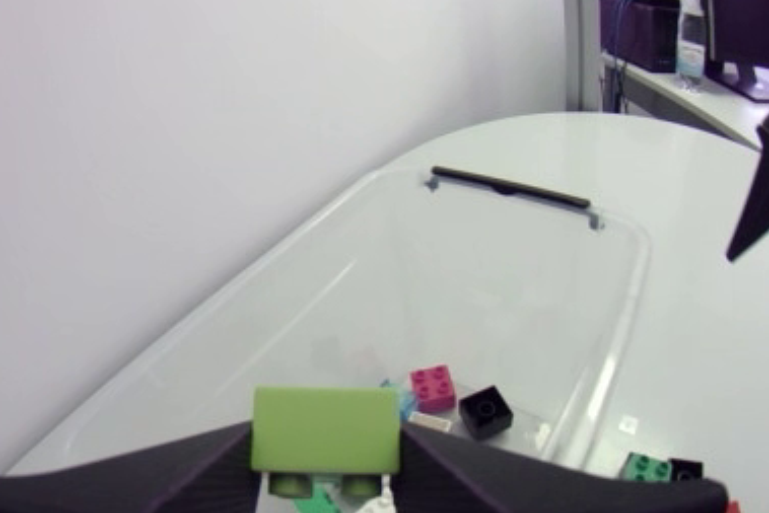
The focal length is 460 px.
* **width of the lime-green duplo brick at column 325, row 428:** 0.018 m
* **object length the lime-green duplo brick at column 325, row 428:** 0.030 m
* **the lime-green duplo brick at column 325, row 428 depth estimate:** 0.091 m
